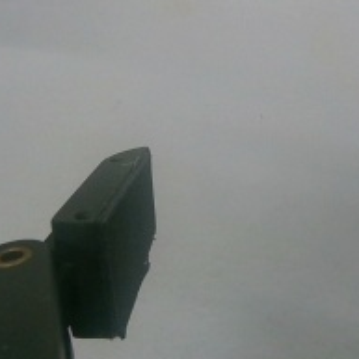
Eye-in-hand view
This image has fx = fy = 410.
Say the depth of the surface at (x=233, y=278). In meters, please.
0.162
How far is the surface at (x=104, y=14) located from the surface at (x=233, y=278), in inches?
8.4
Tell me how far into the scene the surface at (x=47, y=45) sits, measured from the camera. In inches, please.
11.0
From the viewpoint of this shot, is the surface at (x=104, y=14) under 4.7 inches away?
No
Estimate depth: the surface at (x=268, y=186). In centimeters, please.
18.4
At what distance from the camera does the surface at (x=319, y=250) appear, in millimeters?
162
